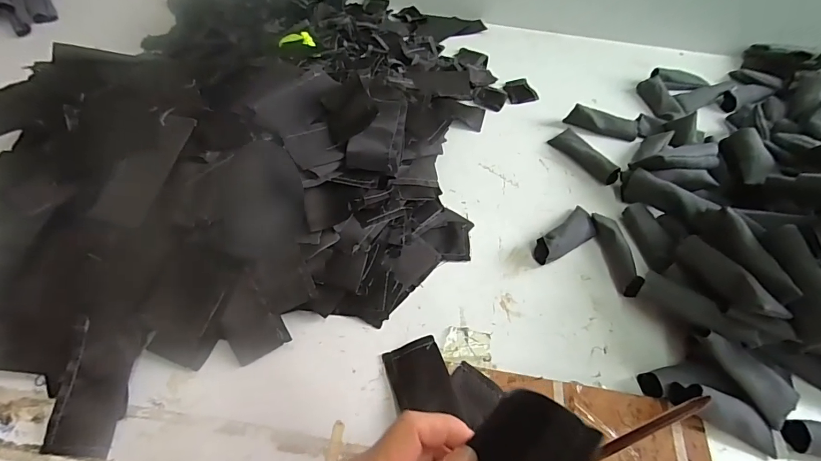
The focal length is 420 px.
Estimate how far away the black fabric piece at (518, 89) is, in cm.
68.5
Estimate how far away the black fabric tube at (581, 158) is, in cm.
58.8
